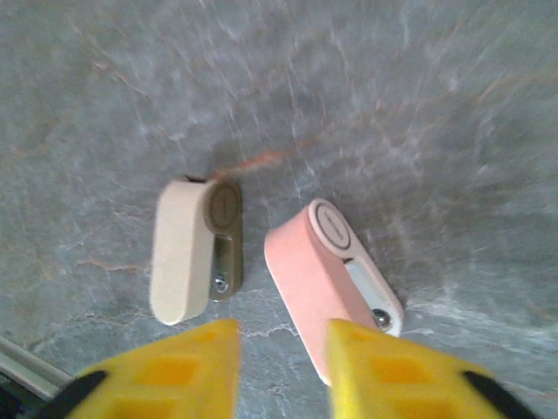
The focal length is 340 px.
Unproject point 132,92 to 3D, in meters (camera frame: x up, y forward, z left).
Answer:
(0.065, 0.194, 0.086)

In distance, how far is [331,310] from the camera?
11.3 centimetres

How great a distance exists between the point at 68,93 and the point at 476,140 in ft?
0.784

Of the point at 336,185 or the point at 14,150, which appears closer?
the point at 336,185

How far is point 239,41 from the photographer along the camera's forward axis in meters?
0.155

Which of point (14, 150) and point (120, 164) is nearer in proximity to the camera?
point (120, 164)

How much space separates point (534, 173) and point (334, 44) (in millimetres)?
85

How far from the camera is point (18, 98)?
252 millimetres

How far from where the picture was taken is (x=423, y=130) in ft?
0.410

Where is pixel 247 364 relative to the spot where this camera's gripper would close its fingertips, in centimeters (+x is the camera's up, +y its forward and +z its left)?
(-5.1, 9.3, 2.0)

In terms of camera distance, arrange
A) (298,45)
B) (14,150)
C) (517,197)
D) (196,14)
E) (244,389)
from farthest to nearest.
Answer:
(14,150) → (244,389) → (196,14) → (298,45) → (517,197)

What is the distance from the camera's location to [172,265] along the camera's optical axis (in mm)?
148

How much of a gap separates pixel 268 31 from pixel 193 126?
0.060 metres

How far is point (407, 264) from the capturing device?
5.36 inches

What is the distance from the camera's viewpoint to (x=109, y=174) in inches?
8.53

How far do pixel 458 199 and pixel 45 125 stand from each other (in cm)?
26.8

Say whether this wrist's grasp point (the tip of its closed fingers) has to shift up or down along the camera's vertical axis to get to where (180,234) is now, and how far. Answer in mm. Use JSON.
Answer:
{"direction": "up", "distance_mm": 23}

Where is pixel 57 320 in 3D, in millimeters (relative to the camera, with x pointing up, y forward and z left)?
(-96, 284, 190)

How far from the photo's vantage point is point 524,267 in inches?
4.61

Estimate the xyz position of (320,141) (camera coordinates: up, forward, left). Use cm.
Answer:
(2.7, 14.5, -1.6)

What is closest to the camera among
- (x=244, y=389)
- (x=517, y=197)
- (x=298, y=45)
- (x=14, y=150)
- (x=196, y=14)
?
(x=517, y=197)

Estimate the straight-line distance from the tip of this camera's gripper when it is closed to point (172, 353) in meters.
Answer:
0.033

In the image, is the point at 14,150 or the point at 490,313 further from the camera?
the point at 14,150

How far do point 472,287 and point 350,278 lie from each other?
0.152ft

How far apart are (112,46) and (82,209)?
112 millimetres

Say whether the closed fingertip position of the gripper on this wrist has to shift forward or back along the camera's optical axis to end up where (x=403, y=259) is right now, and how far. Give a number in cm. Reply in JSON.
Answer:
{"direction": "forward", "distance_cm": 4.4}

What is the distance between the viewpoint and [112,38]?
19.4 centimetres
